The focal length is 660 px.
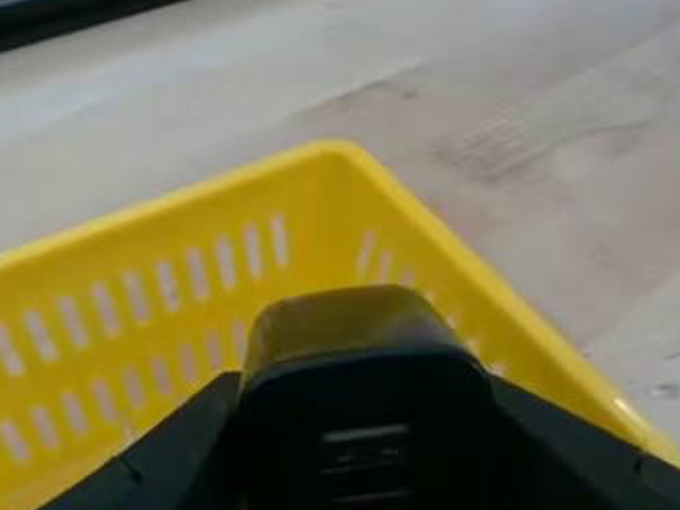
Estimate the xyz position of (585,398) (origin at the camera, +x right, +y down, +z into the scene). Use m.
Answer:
(0.040, 0.024, 0.112)

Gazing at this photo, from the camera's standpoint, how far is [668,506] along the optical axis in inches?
2.51

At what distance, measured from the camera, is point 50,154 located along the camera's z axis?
236 mm

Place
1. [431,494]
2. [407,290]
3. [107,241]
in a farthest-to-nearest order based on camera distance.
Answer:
[107,241] > [407,290] > [431,494]

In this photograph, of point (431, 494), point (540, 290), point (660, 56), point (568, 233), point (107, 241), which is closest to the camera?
point (431, 494)

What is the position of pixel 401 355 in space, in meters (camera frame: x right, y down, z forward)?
(0.007, 0.012, 0.082)

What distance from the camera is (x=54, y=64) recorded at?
11.06 inches

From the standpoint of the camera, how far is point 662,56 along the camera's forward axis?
0.327 m

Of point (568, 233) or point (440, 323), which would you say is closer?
point (440, 323)

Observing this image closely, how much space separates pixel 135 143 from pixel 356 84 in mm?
98

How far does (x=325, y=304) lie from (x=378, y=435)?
2.5 centimetres

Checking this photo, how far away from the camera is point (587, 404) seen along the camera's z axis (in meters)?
0.112

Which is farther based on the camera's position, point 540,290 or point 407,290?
point 540,290

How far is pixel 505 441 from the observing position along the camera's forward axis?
8.7 cm

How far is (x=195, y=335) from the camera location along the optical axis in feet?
0.502

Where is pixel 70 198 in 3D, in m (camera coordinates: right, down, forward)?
(-0.092, -0.019, 0.220)

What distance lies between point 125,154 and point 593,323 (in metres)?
0.168

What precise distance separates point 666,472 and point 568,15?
1.067 ft

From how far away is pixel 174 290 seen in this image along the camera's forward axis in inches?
5.68

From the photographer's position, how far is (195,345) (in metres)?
0.154

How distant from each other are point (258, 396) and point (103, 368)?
7.9 cm

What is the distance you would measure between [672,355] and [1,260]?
0.177m
